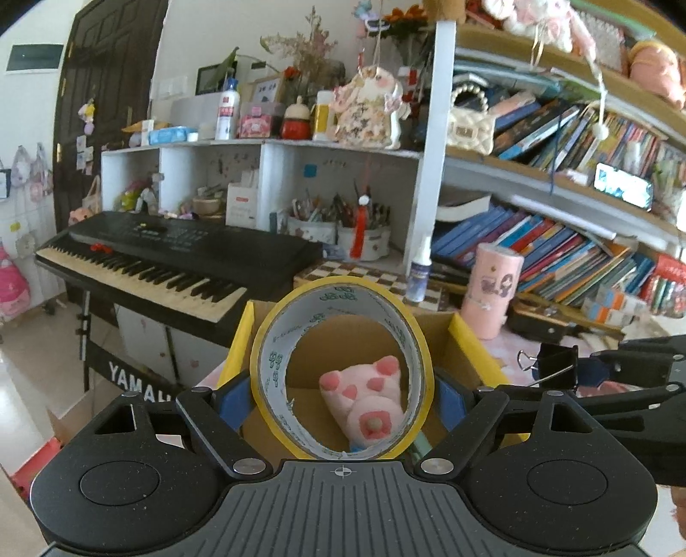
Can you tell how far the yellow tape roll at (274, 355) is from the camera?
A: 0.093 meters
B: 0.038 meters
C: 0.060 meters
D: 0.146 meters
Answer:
D
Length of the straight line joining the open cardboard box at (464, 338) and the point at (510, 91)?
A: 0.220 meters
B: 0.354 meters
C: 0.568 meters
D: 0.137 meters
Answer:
C
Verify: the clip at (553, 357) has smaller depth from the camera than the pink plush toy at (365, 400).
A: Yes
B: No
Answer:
A
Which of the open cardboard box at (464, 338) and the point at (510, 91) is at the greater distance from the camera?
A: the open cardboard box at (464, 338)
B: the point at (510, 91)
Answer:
B
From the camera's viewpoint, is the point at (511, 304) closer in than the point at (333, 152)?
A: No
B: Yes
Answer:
B
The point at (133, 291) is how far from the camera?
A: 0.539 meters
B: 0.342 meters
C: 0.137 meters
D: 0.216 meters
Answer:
A
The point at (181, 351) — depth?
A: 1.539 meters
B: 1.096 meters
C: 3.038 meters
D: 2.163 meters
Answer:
B
